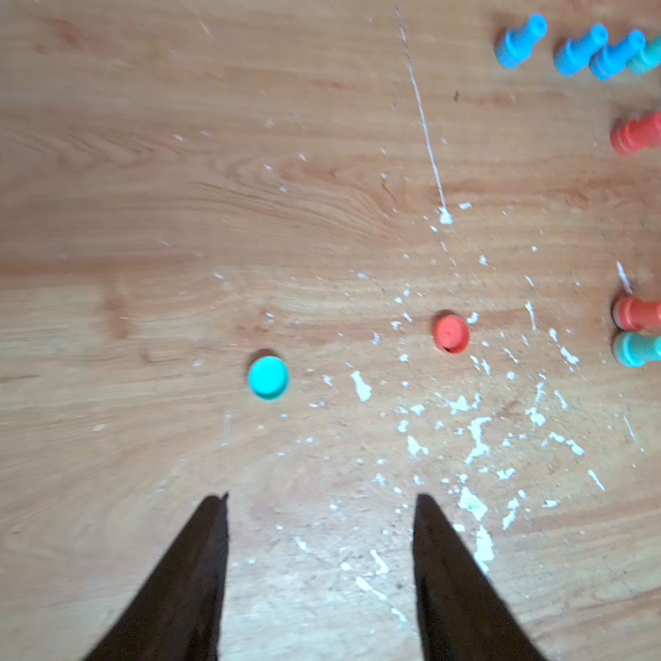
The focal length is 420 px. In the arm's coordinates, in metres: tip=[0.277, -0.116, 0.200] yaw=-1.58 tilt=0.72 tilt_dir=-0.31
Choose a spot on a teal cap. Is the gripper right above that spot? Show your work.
Teal cap: at (269, 378)
Spot straight below the gripper: (244, 424)
Gap right in the image ~ 0.015 m
Gap up in the image ~ 0.026 m
Image right, in the arm's axes = (cos(yaw), sin(yaw)) = (cos(-1.58), sin(-1.58)) = (-0.009, -1.000)
Image up, in the arm's axes = (-sin(yaw), cos(yaw)) = (1.000, -0.009)
Move = gap right * image right + gap up * image up = 0.015 * (-0.009, -1.000) + 0.026 * (1.000, -0.009) = (0.026, -0.015) m
Target = tip + move = (0.277, -0.116) + (0.026, -0.015) = (0.303, -0.131) m
Distance to move = sqrt(0.026**2 + (-0.015)**2) = 0.030 m
Lined up (within 0.02 m)? 0.030 >= 0.02, so no
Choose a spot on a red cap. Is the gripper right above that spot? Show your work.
Red cap: at (450, 333)
Spot straight below the gripper: (244, 424)
Gap right in the image ~ 0.149 m
Gap up in the image ~ 0.056 m
Image right, in the arm's axes = (cos(yaw), sin(yaw)) = (cos(-1.58), sin(-1.58)) = (-0.009, -1.000)
Image up, in the arm's axes = (-sin(yaw), cos(yaw)) = (1.000, -0.009)
Move = gap right * image right + gap up * image up = 0.149 * (-0.009, -1.000) + 0.056 * (1.000, -0.009) = (0.055, -0.150) m
Target = tip + move = (0.277, -0.116) + (0.055, -0.150) = (0.332, -0.266) m
Distance to move = sqrt(0.055**2 + (-0.150)**2) = 0.160 m
Lined up (within 0.02 m)? 0.160 >= 0.02, so no
